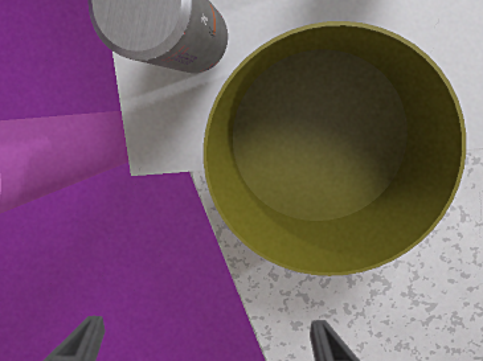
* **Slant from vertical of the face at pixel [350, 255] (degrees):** 0 degrees
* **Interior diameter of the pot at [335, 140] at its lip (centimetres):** 13.5 cm
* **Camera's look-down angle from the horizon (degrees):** 77 degrees
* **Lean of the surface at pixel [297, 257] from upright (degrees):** 0 degrees
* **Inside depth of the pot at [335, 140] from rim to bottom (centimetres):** 10.4 cm
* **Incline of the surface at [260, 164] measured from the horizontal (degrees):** 0 degrees
